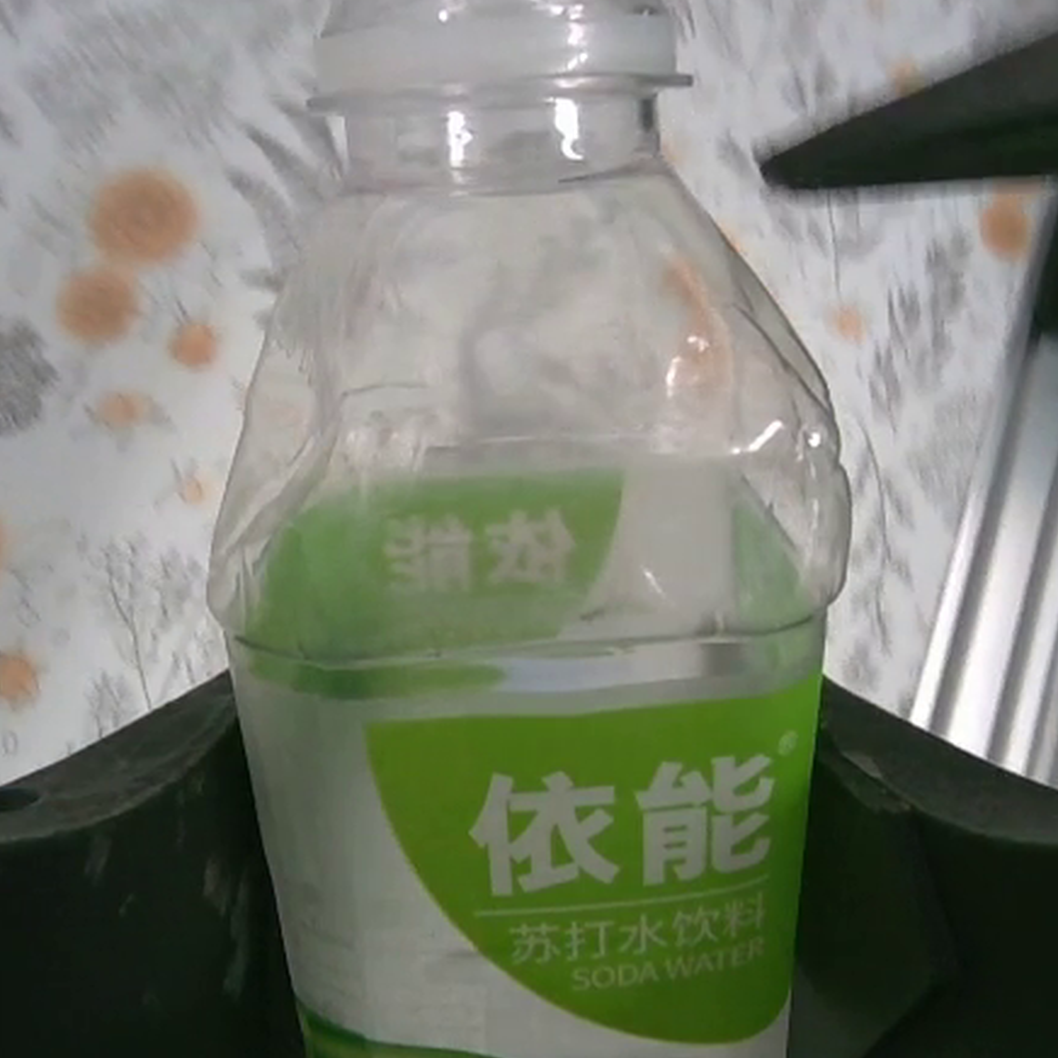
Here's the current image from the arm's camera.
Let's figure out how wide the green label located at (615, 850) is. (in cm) roughly 3.4 cm
